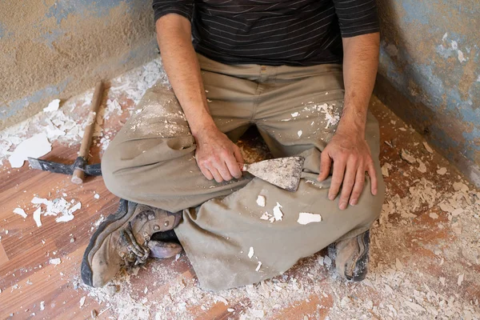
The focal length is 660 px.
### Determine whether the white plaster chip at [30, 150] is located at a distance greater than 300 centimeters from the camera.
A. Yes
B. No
B.

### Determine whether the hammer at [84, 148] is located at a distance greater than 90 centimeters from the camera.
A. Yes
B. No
A.

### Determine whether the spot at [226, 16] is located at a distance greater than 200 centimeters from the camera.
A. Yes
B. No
B.

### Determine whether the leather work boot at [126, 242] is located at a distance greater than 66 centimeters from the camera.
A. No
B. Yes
B.

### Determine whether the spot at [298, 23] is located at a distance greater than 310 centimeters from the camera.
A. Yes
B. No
B.

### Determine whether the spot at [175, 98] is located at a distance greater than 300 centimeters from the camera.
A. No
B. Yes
A.

